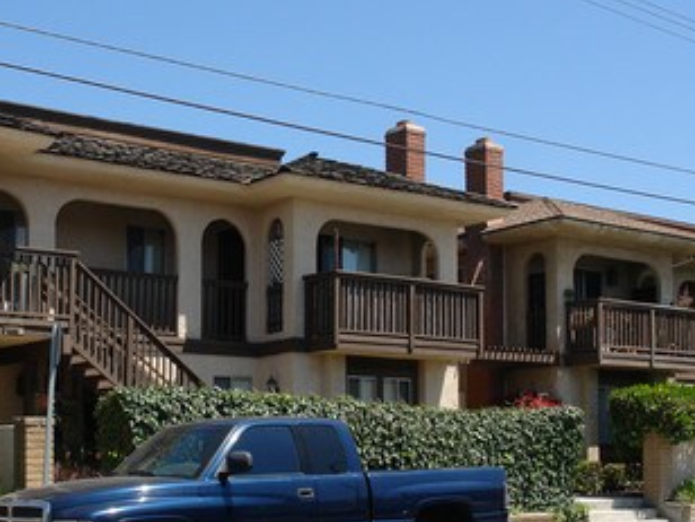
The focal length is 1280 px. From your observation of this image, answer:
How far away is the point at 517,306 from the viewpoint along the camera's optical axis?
3187 cm

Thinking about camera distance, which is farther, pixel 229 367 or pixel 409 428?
pixel 229 367

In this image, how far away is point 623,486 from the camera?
88.3 feet

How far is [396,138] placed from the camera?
32048 millimetres

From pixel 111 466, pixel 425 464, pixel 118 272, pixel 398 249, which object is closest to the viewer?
pixel 111 466

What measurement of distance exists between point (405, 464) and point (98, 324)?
208 inches

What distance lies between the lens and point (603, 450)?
31383 millimetres

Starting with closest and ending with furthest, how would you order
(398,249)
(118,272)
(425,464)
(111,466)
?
(111,466) → (425,464) → (118,272) → (398,249)

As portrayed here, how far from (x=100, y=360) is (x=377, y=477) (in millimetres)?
8000

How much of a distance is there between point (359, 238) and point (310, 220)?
92.3 inches

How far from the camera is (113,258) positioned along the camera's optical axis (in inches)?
961

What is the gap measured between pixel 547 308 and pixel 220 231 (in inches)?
356

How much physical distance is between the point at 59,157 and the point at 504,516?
1107cm

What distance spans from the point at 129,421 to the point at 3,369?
670 centimetres

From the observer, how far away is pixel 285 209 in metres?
25.0

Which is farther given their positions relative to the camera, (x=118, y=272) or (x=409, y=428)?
(x=118, y=272)

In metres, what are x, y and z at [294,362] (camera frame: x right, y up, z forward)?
(-1.02, -1.96, 24.75)

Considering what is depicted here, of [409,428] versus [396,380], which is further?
[396,380]

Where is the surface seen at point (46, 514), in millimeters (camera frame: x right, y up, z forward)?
(-2614, -2198, 10893)

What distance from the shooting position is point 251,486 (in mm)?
11900

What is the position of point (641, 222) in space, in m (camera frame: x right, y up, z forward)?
(7.98, 1.02, 35.93)

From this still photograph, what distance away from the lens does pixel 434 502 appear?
44.2 feet

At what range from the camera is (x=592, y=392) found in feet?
103
